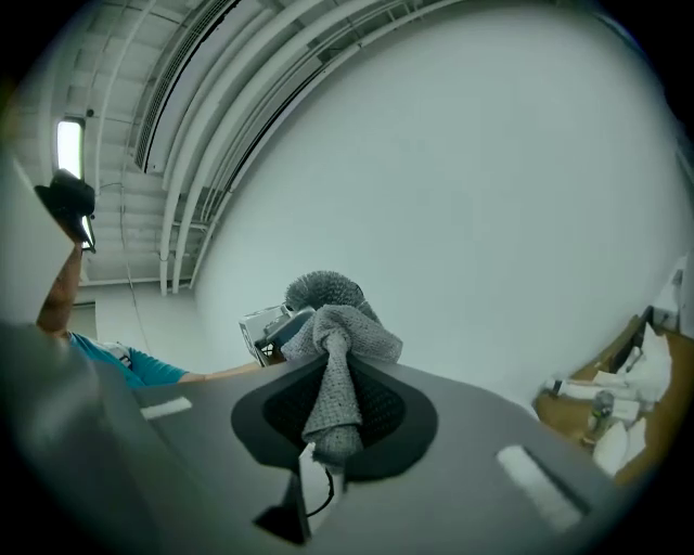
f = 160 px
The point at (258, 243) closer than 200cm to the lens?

Yes

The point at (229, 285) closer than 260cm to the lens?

Yes

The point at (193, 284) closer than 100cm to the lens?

No

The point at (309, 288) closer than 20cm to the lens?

Yes

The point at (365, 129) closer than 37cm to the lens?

No

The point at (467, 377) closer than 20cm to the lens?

No

